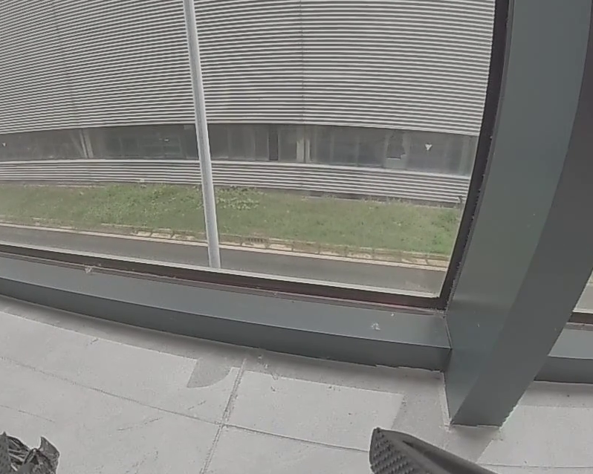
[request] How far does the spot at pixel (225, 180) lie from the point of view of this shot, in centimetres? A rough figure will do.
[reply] The spot at pixel (225, 180) sits about 50 cm away.
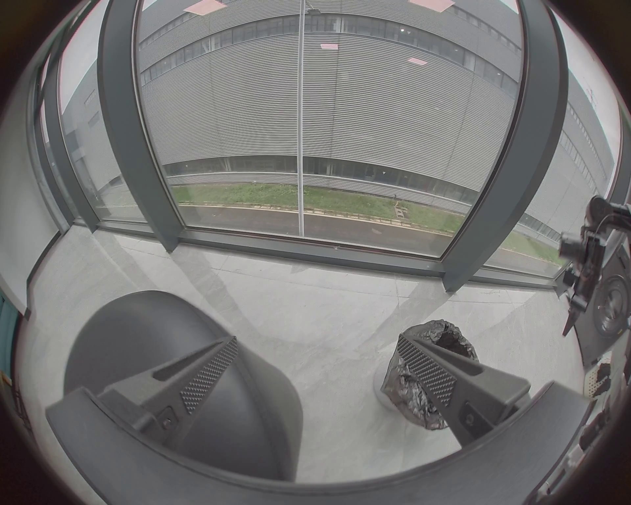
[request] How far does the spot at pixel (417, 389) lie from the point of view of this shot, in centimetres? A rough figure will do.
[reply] The spot at pixel (417, 389) sits about 26 cm away.
